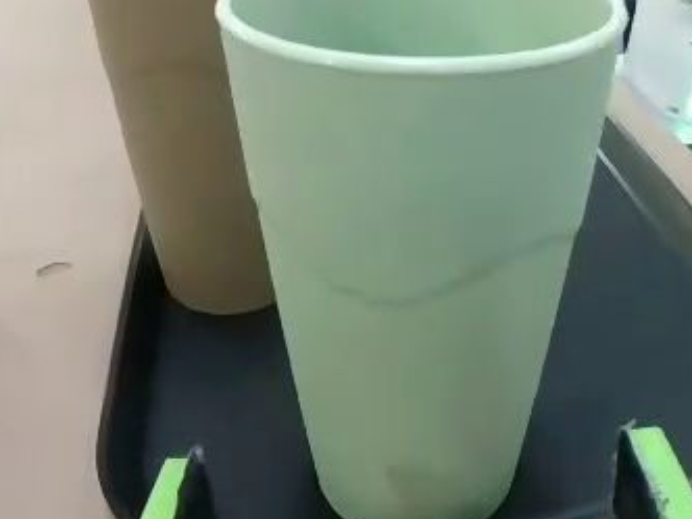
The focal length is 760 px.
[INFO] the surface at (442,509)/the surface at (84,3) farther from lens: the surface at (84,3)
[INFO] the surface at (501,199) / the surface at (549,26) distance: 2 inches
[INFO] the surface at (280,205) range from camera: 6 inches
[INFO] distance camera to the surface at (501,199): 5 inches
